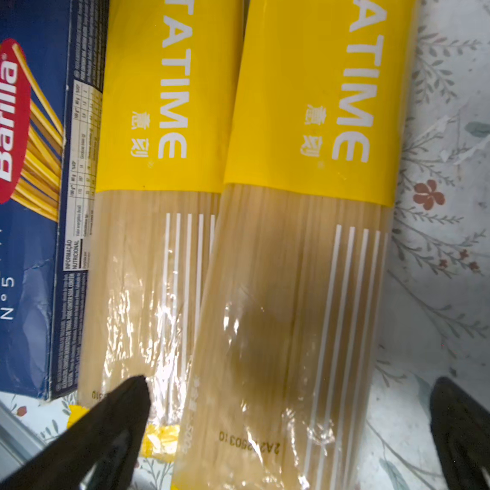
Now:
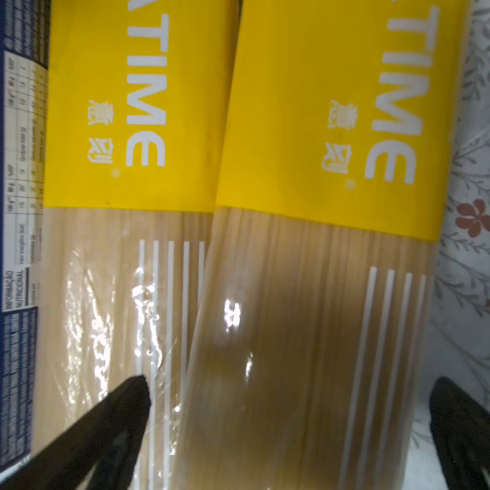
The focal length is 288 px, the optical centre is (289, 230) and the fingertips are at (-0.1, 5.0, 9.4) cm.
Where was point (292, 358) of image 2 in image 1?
[278, 298]
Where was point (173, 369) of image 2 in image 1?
[189, 314]
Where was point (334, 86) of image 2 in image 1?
[309, 94]
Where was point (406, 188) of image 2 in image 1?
[362, 165]
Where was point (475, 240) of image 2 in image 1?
[429, 212]
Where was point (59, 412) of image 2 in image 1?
[99, 357]
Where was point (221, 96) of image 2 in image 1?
[228, 106]
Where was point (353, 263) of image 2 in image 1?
[324, 222]
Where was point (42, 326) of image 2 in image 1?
[91, 285]
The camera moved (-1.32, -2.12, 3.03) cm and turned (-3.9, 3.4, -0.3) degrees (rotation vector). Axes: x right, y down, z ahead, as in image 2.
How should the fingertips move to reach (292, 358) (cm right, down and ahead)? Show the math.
In image 1: (278, 298)
Lens distortion: small
Without the rotation = (278, 298) rotated by (3.9, -3.4, 0.3) degrees = (261, 278)
Disparity in y = 278 - 358 = -80 px
Pixels from centre = 278 - 230 = 48 px
Depth = (focal length * move down - pixels from centre * move ahead) / disparity = (288 * (-2.12) - 48 * 3.03) / (-80) = (-610.56 - 145.44) / (-80) = -756 / (-80) = 9.4 cm
Right of the camera ~ 0.1 cm
Down from the camera ~ 3.9 cm
Offset = (right, down, depth) - fingertips = (0.1, 3.9, 9.4) - (-0.1, 5.0, 9.4) = (0.2, -1.1, 0.0) cm
If I closed now, would that point be between the fingertips? maybe
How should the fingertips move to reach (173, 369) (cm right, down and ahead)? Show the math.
In image 1: (189, 314)
Lens distortion: small
Without the rotation = (189, 314) rotated by (3.9, -3.4, 0.3) degrees = (171, 294)
Disparity in y = 294 - 369 = -75 px
Pixels from centre = 294 - 230 = 64 px
Depth = (focal length * move down - pixels from centre * move ahead) / disparity = (288 * (-2.12) - 64 * 3.03) / (-75) = (-610.56 - 193.92) / (-75) = -804.48 / (-75) = 10.7 cm
Right of the camera ~ -4.3 cm
Down from the camera ~ 4.9 cm
Offset = (right, down, depth) - fingertips = (-4.3, 4.9, 10.7) - (-0.1, 5.0, 9.4) = (-4.2, -0.1, 1.3) cm
If I closed now, would that point be between the fingertips? maybe
